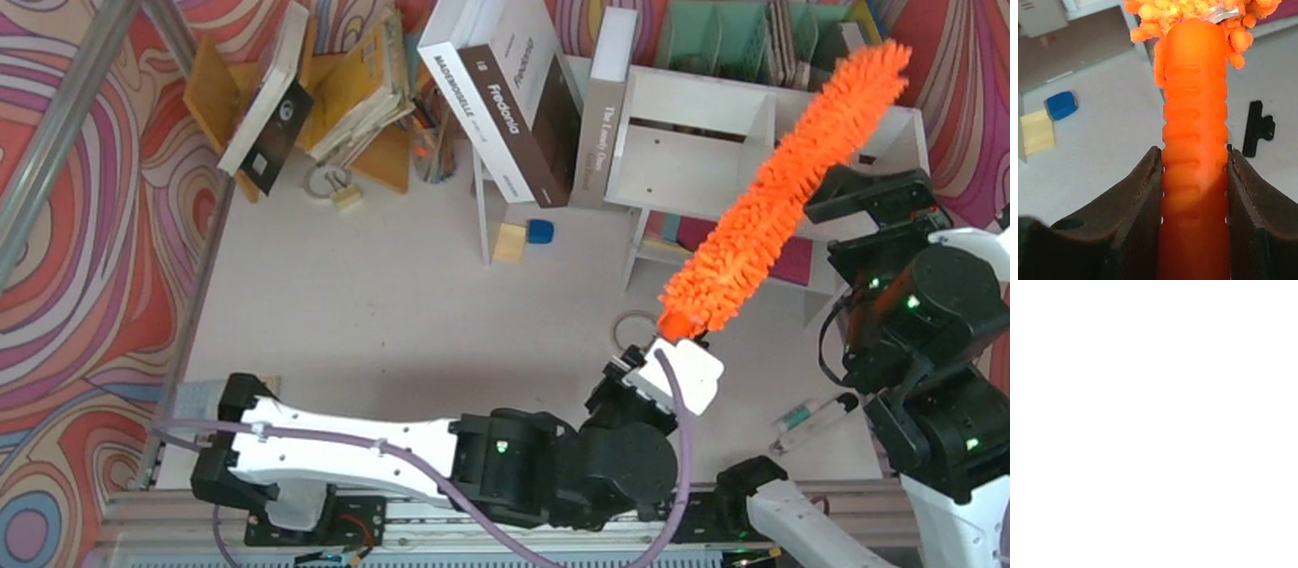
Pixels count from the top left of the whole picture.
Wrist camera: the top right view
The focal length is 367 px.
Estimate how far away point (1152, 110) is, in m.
0.616
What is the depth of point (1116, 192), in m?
0.096
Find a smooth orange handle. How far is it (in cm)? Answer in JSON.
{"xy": [1194, 103], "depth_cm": 13.2}
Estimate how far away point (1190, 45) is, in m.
0.140
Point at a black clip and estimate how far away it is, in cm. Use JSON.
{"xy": [1254, 126], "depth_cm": 56.5}
